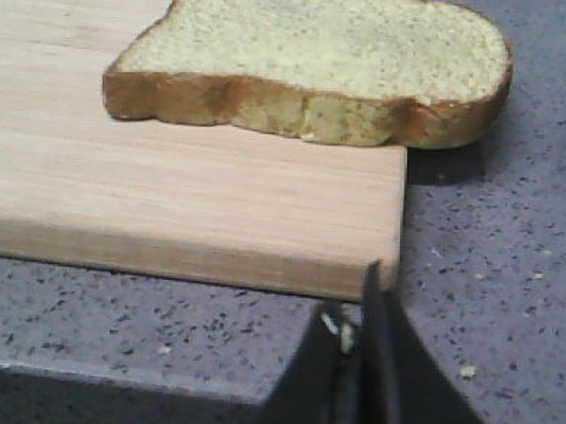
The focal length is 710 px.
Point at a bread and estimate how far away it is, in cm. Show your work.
Location: (296, 59)
Endpoints: (135, 40), (509, 85)
Apparent size = sqrt((509 - 135)^2 + (85 - 40)^2) = 377 px
Actual size ≈ 14.2 cm
Depth = focal length * actual size / apparent size = 710 * 14.2 / 377 = 26.7 cm
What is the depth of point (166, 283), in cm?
20.8
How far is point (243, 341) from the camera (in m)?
0.192
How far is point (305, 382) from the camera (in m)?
0.086
